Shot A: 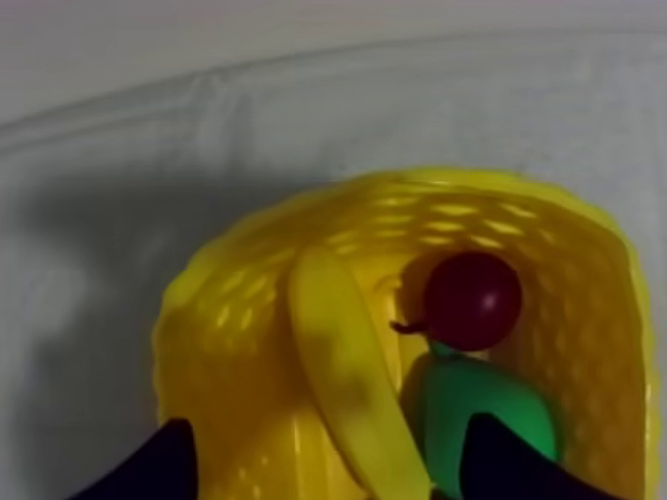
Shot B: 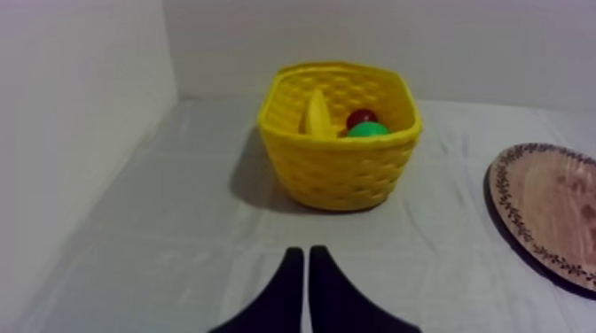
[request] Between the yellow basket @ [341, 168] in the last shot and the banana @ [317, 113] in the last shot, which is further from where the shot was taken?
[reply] The banana
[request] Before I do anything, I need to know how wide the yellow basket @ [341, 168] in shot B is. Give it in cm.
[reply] Approximately 16.9 centimeters
